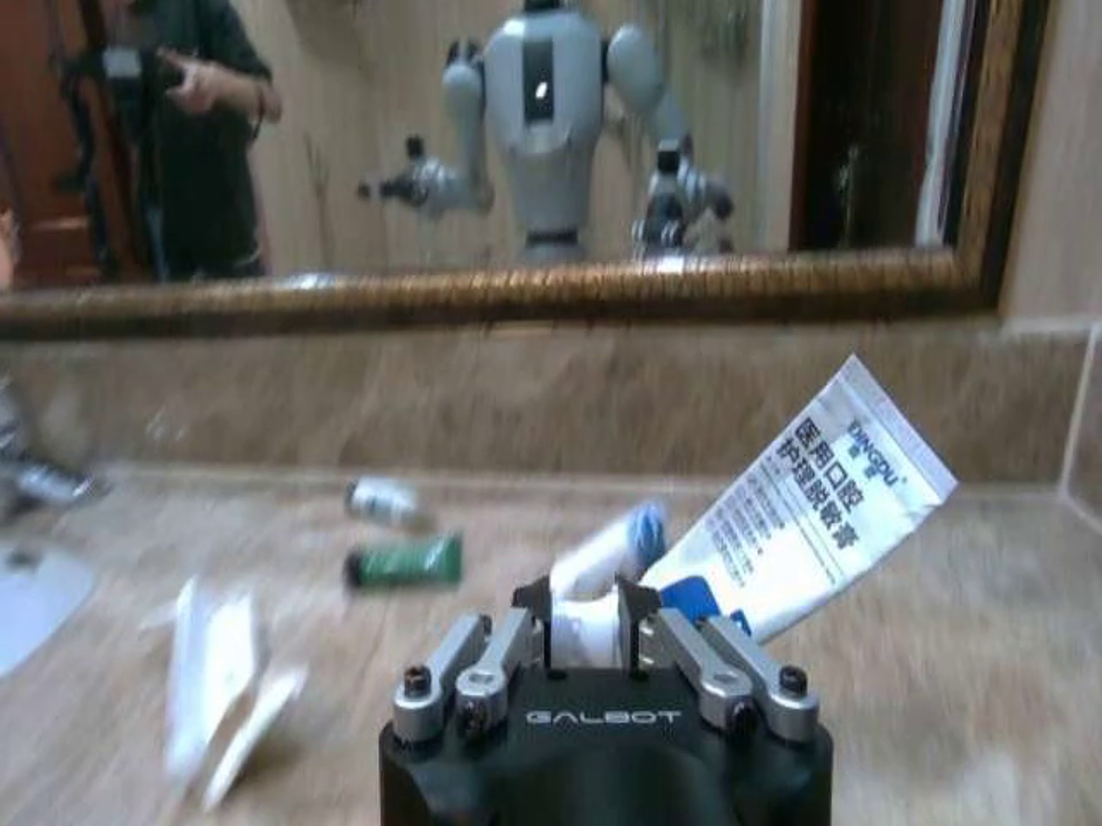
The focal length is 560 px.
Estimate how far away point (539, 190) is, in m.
1.340
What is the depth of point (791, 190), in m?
1.576
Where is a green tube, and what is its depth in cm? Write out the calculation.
Pixel: (431, 560)
Endpoints: (346, 566), (461, 558)
Apparent size = sqrt((461 - 346)^2 + (566 - 558)^2) = 115 px
Real size: about 9.8 cm
Depth = focal length * real size / apparent size = 560 * 9.8 / 115 = 47.7 cm
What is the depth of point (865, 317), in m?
0.529
